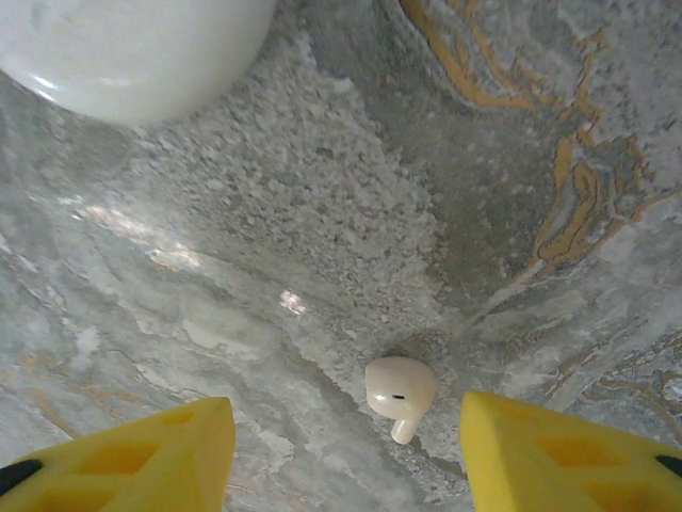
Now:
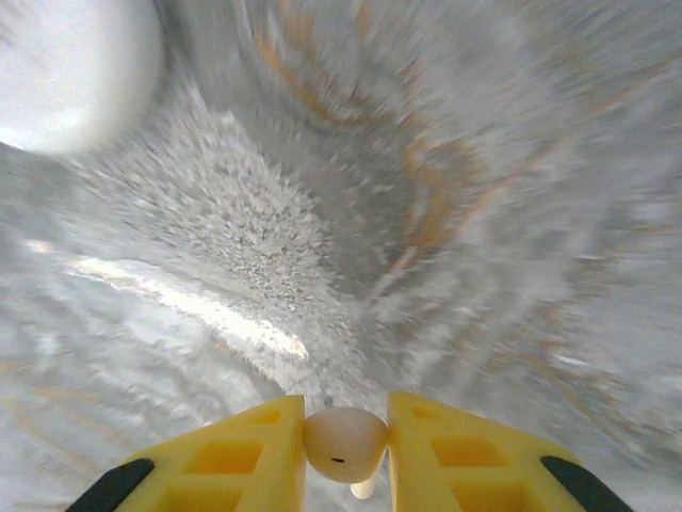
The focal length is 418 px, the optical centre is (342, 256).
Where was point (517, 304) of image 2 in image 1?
[644, 331]
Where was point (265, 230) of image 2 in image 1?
[368, 229]
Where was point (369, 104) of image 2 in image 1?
[530, 81]
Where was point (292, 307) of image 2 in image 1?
[384, 318]
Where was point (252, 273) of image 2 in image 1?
[342, 277]
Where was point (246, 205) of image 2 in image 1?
[349, 197]
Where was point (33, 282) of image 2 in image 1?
[73, 270]
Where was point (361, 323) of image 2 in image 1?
[461, 340]
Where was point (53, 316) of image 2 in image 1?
[96, 310]
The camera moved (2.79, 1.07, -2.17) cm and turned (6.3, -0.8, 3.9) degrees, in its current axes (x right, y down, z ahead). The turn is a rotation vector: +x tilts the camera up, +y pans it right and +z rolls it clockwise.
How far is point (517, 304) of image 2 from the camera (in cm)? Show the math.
Match in image 1: (644, 331)
Lens distortion: small
Without the rotation = (644, 331) rotated by (-6.3, 0.8, -3.9) degrees = (666, 359)
Disparity in x = 666 - 517 = 149 px
Pixels from centre = 666 - 342 = 324 px
Depth = (focal length * move right - pixels from centre * move ahead) / disparity = (418 * 2.79 - 324 * (-2.17)) / 149 = (1166.22 - (-703.08)) / 149 = 1869.3 / 149 = 12.5 cm
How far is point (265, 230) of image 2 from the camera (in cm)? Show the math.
Match in image 1: (368, 229)
Lens distortion: small
Without the rotation = (368, 229) rotated by (-6.3, 0.8, -3.9) degrees = (373, 273)
Disparity in x = 373 - 265 = 108 px
Pixels from centre = 373 - 342 = 31 px
Depth = (focal length * move right - pixels from centre * move ahead) / disparity = (418 * 2.79 - 31 * (-2.17)) / 108 = (1166.22 - (-67.27)) / 108 = 1233.49 / 108 = 11.4 cm
